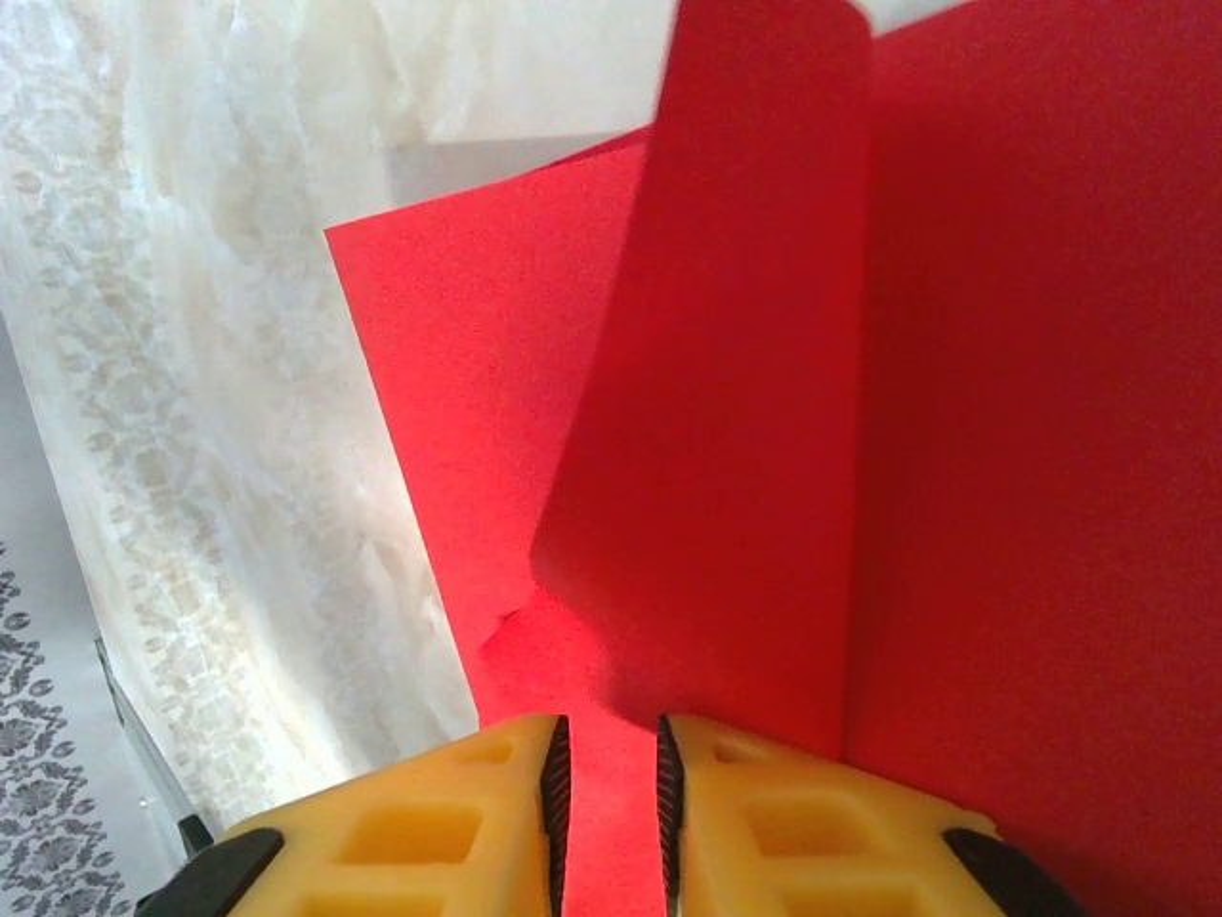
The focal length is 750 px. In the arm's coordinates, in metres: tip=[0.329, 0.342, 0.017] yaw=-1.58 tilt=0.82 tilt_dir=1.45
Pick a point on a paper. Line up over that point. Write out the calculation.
Paper: pixel (764, 421)
Spot straight below the gripper: (638, 735)
Gap right in the picture ≈ 0.016 m
Gap up in the picture ≈ 0.045 m
Picture right, in the arm's axes = (cos(yaw), sin(yaw)) = (cos(-1.58), sin(-1.58)) = (-0.009, -1.000)
Picture up, in the arm's axes = (-sin(yaw), cos(yaw)) = (1.000, -0.009)
Move = gap right · picture right + gap up · picture up = 0.016 · (-0.009, -1.000) + 0.045 · (1.000, -0.009) = (0.045, -0.016) m
Goal = tip + move = (0.329, 0.342) + (0.045, -0.016) = (0.374, 0.326) m
Distance to move = √(0.045² + (-0.016)²) = 0.048 m
Lined up before the move (within 0.02 m)? 0.048 ≥ 0.02, so no
